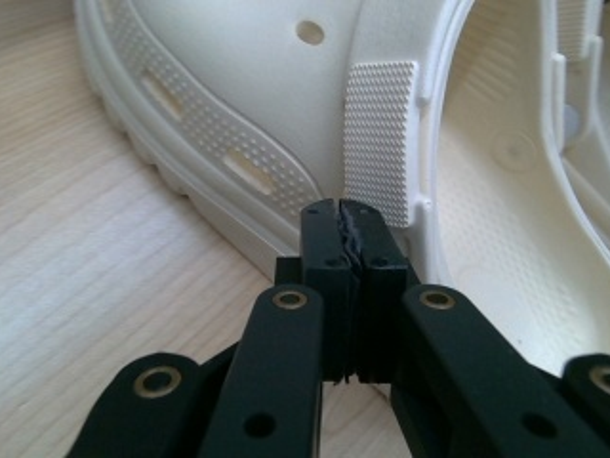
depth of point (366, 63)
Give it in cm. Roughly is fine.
9
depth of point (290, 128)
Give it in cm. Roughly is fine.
11
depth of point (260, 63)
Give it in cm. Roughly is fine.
11
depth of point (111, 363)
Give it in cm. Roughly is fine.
13
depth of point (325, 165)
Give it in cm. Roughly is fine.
11
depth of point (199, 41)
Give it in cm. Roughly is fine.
11
